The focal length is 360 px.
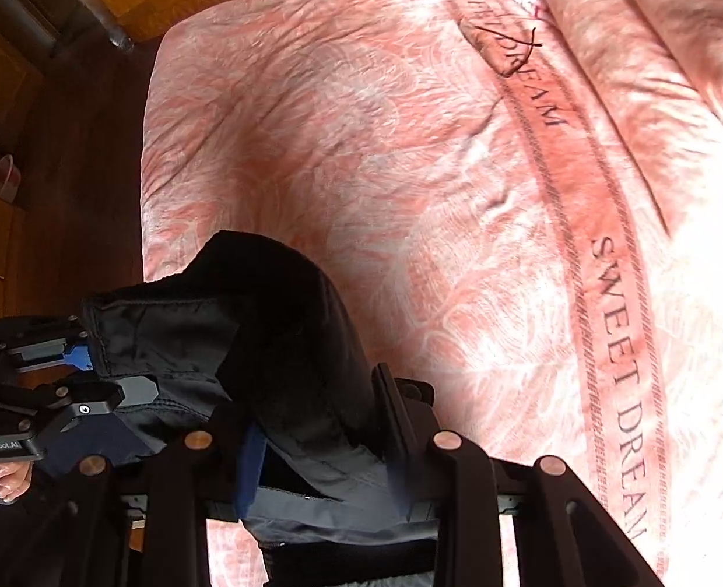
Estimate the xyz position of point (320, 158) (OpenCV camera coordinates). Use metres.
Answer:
(-0.051, -0.175, 0.442)

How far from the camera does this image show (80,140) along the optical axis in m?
1.222

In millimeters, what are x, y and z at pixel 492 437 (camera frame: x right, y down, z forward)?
(147, 156, 352)

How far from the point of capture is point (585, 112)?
16.74 inches

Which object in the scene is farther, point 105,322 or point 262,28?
point 262,28

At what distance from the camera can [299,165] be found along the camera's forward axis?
17.40 inches

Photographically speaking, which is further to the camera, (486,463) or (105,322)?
(105,322)

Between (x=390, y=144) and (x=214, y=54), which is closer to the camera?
(x=390, y=144)

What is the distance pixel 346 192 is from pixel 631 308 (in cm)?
39.9

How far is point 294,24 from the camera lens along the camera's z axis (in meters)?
0.520

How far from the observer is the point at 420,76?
462 millimetres

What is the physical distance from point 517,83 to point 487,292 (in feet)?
1.117

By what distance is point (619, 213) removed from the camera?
389 millimetres

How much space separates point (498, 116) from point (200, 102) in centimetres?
47.0

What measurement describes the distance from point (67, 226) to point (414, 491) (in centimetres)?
165.2

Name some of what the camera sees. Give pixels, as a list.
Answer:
- pants (275, 324)

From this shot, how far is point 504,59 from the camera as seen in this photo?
1.500 feet

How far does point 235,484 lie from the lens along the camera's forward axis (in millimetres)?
70
